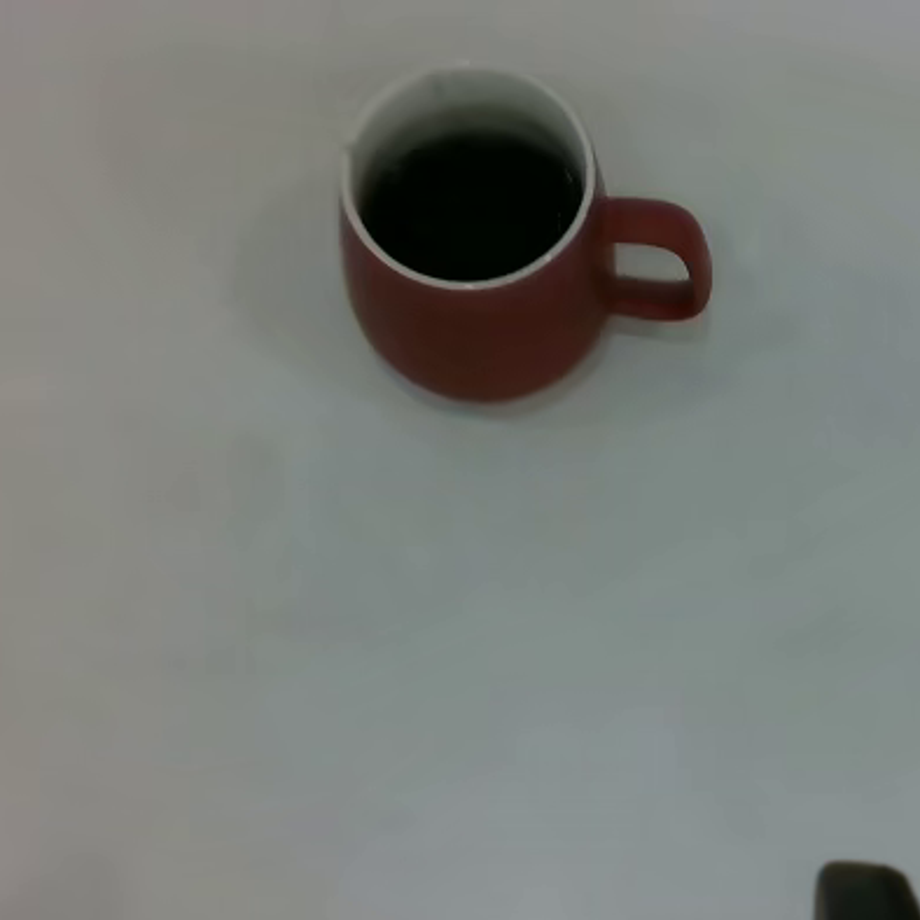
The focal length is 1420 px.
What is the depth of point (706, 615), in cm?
50.8
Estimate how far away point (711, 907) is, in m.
0.478
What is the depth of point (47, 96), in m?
0.558
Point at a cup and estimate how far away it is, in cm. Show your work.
Position in the image: (475, 304)
Edge pixels: (433, 74), (573, 366)
Span in pixels = √((573 − 433)² + (366 − 74)²) = 324 px
Physical span ≈ 10.9 cm
Distance = focal length × physical span / span in pixels = 1420 × 10.9 / 324 = 47.8 cm
